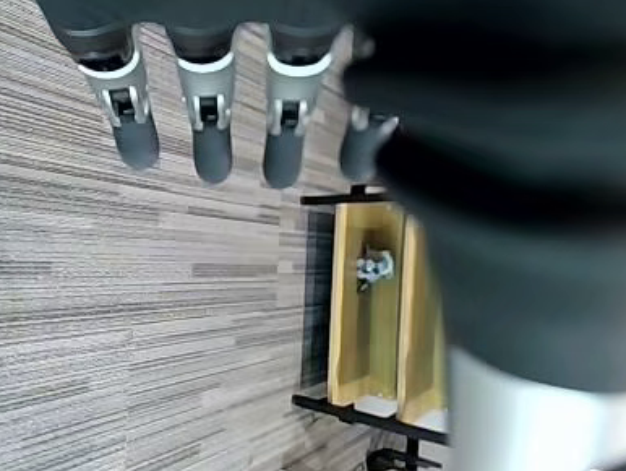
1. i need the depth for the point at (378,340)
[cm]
138 cm or so.
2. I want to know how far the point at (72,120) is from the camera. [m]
The depth is 0.75 m.
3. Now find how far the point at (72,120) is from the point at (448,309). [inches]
Just about 31 in.
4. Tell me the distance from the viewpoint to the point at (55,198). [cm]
That's 73 cm.
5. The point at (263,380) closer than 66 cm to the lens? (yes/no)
no
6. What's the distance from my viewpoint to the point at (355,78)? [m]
0.07 m from the camera.
